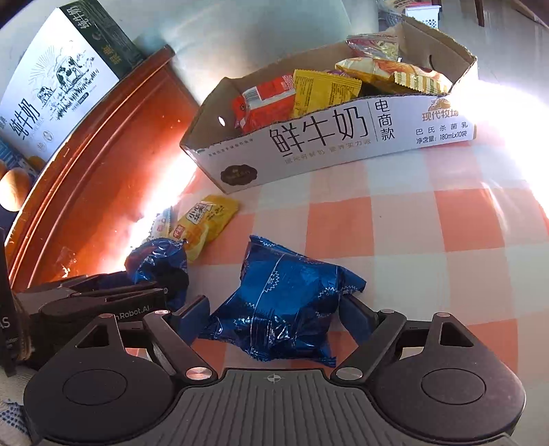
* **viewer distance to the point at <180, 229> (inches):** 11
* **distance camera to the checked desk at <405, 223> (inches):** 7
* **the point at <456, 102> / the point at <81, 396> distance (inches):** 11
